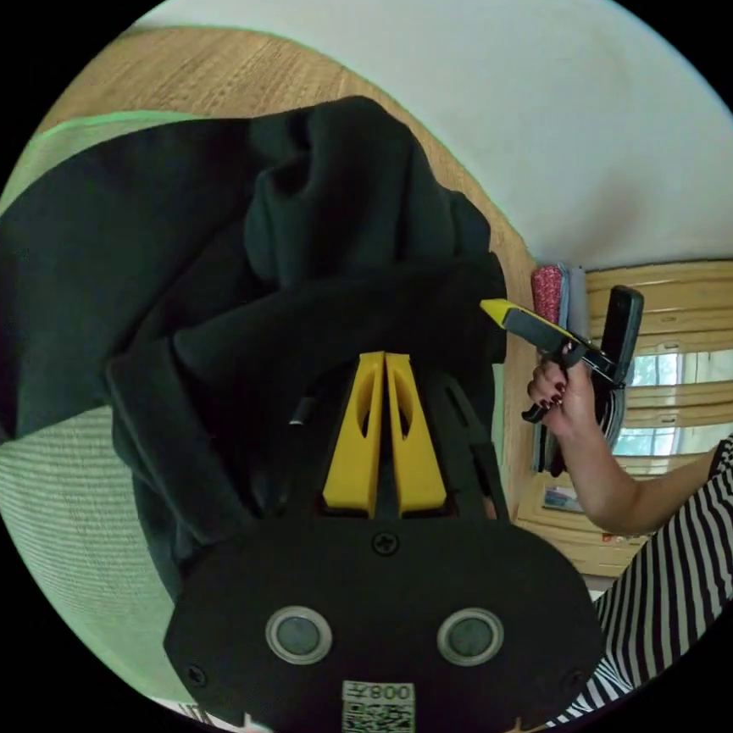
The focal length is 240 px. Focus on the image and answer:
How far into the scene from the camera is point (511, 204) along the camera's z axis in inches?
25.20

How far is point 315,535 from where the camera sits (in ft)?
0.164

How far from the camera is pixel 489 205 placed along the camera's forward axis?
613mm

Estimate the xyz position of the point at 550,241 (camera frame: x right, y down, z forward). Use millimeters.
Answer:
(845, -591, 810)

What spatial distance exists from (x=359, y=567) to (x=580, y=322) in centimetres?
117.4

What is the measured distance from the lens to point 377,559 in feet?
0.145

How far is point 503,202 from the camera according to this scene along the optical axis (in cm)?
64.2

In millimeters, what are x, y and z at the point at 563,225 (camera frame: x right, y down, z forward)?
(807, -594, 674)

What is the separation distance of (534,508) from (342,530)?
2.004 meters

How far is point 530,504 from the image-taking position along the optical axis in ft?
4.315

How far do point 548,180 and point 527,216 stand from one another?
22.2 cm

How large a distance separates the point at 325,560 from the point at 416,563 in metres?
0.021

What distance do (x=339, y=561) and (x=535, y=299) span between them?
116.7 centimetres

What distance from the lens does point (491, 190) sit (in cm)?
58.9

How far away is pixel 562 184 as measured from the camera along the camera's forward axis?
463 millimetres

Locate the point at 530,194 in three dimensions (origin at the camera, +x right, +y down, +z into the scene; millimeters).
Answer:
(546, -592, 561)

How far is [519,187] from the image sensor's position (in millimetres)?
544

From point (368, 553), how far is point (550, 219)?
1.141 meters
